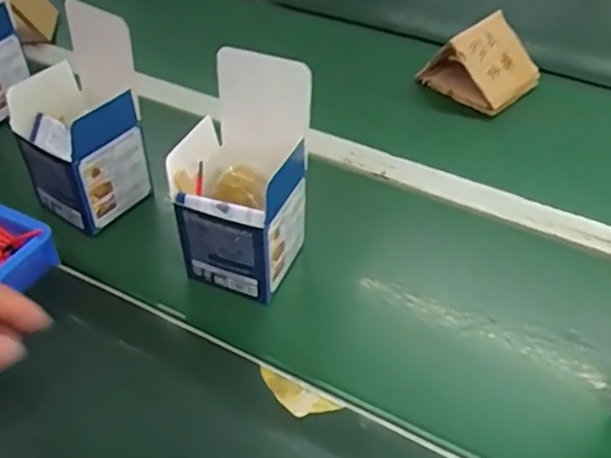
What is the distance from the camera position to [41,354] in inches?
19.18

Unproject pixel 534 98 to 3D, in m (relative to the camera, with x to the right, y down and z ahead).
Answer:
(0.280, -0.160, 0.757)

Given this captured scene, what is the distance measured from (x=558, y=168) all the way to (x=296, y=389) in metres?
0.49

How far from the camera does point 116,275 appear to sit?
2.120 feet

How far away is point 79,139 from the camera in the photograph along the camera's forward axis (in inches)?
20.71

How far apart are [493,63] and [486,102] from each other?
1.95 inches

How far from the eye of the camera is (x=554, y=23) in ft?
3.25

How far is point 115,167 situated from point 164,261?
0.14 metres

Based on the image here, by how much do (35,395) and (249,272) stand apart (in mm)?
198

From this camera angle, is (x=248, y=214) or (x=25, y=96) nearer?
(x=248, y=214)

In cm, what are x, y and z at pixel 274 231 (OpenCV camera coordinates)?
(-2.5, 0.2, 49.3)

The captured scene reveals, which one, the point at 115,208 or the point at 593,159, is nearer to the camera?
the point at 115,208

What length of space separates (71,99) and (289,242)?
0.28 meters

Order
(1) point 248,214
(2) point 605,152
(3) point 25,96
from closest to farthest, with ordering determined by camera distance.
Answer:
(1) point 248,214, (3) point 25,96, (2) point 605,152

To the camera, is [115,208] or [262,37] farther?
[262,37]

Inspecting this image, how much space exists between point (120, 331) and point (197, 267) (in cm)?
8.2

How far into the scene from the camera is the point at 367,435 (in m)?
0.46

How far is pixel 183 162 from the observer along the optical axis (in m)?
0.49

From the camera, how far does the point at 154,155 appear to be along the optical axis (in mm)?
602

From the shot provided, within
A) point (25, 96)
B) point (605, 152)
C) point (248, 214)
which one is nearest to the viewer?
point (248, 214)

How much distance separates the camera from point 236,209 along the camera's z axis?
48.0 centimetres

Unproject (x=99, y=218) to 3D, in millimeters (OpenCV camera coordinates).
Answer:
(-196, -10, 582)

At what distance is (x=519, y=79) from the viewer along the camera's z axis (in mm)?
752
